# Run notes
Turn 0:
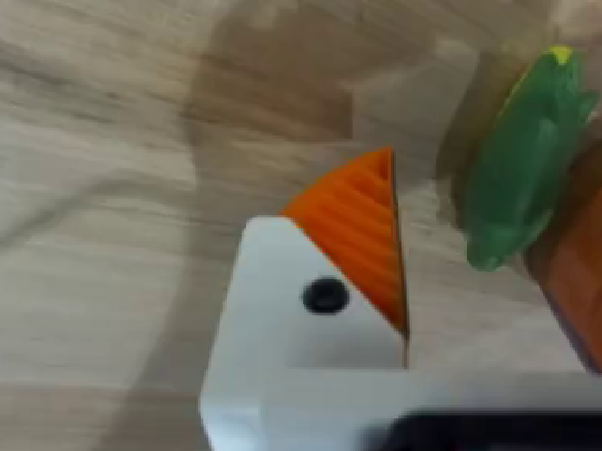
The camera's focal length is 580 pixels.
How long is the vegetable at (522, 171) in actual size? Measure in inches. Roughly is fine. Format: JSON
{"estimate_in": 4}
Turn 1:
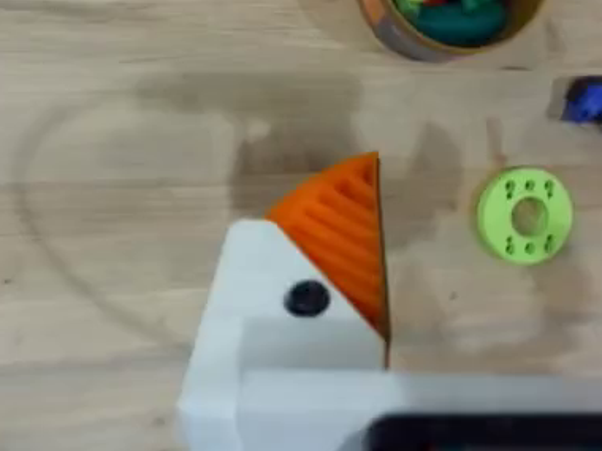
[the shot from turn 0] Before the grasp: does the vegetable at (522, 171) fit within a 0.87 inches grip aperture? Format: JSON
{"estimate": false}
